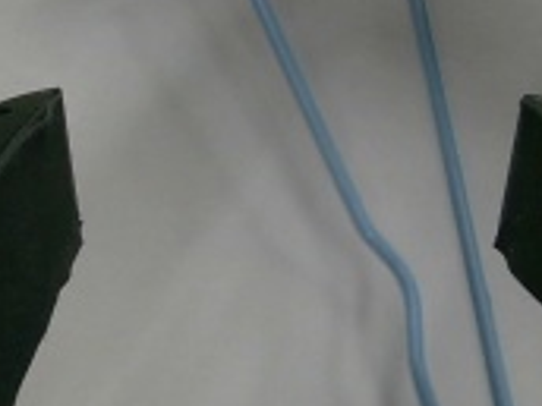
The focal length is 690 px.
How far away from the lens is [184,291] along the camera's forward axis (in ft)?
0.63

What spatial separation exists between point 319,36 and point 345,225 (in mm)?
68

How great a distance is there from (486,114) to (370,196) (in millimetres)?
56

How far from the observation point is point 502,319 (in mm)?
211

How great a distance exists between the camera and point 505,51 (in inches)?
9.85

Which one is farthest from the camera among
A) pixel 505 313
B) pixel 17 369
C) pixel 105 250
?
pixel 505 313

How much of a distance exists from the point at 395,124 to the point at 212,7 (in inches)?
2.85

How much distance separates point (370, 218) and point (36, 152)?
5.29 inches

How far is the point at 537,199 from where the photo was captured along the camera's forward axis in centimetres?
10.6

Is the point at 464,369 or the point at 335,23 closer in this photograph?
the point at 464,369

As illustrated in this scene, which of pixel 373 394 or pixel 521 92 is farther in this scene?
pixel 521 92

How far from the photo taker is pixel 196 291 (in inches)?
7.58

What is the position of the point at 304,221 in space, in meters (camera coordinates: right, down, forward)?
(0.010, 0.006, 0.208)

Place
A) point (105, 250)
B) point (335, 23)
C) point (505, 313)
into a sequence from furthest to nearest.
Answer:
point (335, 23) > point (505, 313) > point (105, 250)

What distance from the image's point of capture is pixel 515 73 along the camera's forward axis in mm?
247

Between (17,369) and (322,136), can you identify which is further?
(322,136)

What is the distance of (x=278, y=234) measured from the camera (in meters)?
0.20

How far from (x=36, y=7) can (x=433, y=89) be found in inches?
5.27

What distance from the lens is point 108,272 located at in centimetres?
18.9

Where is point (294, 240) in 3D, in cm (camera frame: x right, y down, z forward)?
(0.7, 1.1, 20.5)

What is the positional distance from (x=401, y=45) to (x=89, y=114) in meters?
0.11

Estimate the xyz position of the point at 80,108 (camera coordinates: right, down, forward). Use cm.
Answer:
(-5.8, -2.9, 20.5)

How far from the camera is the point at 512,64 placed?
249 mm
